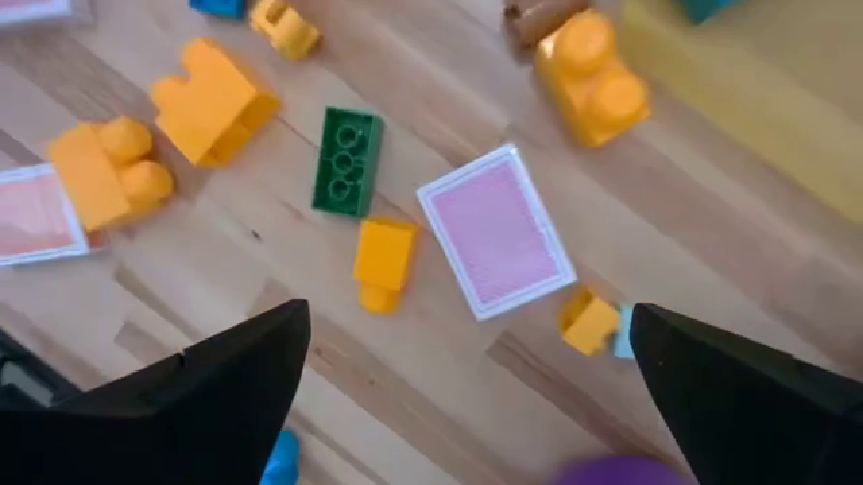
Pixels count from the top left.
Prompt: Under 200 mm from my fingertips to the pink tile at (498, 229)? Answer yes or no.
Response: yes

